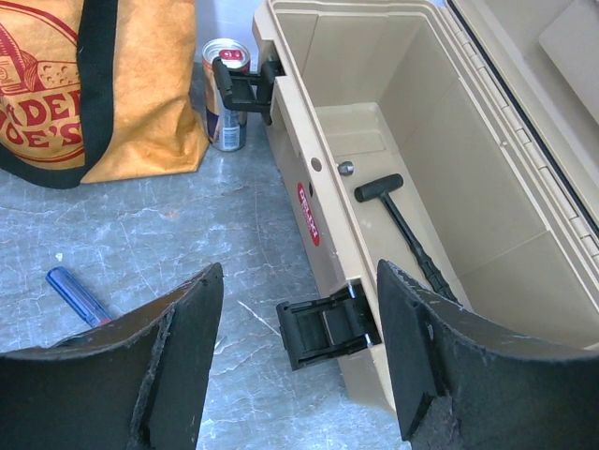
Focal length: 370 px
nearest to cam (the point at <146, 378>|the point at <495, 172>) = The point at <146, 378>
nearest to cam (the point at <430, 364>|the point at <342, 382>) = The point at <430, 364>
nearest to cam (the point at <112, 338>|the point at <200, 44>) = The point at <112, 338>
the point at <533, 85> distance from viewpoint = 40 cm
